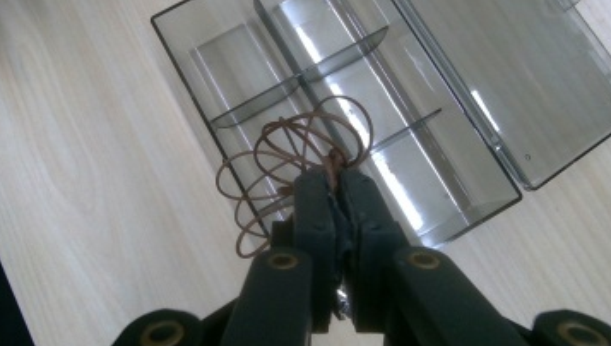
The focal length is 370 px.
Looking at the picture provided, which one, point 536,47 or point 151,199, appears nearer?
point 151,199

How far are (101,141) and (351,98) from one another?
165mm

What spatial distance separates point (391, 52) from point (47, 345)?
0.283 m

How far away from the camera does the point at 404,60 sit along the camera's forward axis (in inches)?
9.72

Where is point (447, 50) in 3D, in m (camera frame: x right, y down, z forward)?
(0.095, -0.082, 0.251)

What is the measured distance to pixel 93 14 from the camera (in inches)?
9.84

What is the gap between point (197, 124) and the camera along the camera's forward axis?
239mm

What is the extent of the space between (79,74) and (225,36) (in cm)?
10.0

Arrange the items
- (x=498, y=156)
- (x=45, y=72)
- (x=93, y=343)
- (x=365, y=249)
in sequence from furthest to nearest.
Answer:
(x=45, y=72), (x=93, y=343), (x=498, y=156), (x=365, y=249)

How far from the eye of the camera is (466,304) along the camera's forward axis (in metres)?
0.059

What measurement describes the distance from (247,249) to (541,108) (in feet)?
0.692

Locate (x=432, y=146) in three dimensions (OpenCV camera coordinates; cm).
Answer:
(8.0, -1.7, 23.9)

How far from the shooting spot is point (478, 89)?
24.7cm

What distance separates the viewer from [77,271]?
22.5 centimetres

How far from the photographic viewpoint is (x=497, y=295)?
0.228 m

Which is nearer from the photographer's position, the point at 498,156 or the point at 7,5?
the point at 498,156

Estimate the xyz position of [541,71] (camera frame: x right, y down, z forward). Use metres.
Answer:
(0.157, -0.068, 0.250)

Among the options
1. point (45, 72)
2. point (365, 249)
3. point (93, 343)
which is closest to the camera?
point (365, 249)

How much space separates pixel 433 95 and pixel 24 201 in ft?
0.892

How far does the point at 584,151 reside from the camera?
0.242 m

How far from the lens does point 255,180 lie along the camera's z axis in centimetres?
23.4

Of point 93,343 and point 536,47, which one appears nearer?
point 93,343

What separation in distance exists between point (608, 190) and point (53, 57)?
37.2cm
